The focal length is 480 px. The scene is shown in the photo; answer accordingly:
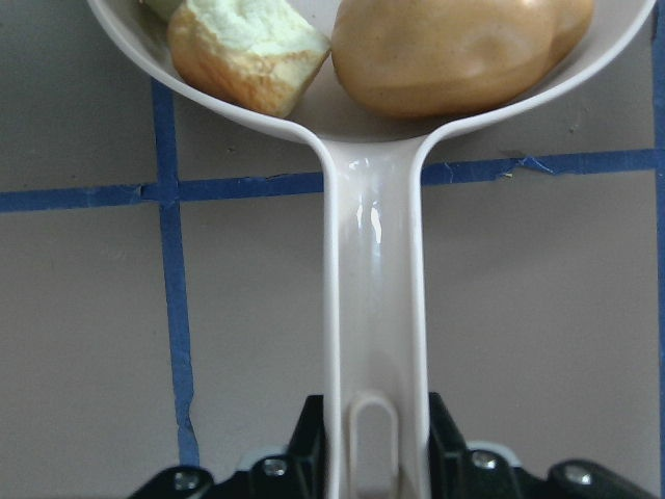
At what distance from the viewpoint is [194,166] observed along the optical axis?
235mm

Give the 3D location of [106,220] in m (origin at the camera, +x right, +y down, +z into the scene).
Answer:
(-0.112, -0.015, 0.237)

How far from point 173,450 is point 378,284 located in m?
0.16

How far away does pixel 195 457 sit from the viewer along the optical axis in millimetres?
243

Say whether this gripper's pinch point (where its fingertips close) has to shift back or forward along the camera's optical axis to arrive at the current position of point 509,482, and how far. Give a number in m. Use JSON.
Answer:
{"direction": "back", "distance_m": 0.058}

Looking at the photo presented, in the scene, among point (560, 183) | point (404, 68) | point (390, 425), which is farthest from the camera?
point (560, 183)

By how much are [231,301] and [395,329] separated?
0.364 feet

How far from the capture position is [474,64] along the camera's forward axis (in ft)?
0.58

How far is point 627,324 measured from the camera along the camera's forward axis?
232 millimetres

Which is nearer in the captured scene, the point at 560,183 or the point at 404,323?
the point at 404,323

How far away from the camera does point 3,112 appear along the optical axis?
0.24m

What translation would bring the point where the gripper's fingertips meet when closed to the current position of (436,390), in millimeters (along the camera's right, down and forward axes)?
(39, 11, 77)

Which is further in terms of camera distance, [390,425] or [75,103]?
[75,103]

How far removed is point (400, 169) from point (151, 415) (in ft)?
0.59

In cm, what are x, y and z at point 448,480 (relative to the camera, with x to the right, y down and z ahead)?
(2.8, 5.5, 11.6)

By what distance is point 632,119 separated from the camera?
227mm

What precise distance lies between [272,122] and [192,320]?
11.7 centimetres

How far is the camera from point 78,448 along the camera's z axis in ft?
0.80

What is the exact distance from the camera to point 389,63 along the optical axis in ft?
0.60

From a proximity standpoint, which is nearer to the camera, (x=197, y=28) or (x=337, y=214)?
(x=337, y=214)

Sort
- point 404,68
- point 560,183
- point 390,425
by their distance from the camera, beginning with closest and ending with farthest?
point 390,425 < point 404,68 < point 560,183

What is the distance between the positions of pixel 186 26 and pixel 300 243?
0.344ft

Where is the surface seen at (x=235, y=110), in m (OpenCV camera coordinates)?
(-0.036, -0.051, 0.175)

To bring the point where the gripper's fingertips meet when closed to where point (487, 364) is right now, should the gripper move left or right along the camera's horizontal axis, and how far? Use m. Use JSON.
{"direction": "right", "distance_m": 0.063}

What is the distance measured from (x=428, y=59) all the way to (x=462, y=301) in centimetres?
11.4

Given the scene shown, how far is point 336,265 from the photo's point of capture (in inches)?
5.93

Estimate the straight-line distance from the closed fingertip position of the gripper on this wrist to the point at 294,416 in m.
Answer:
0.09
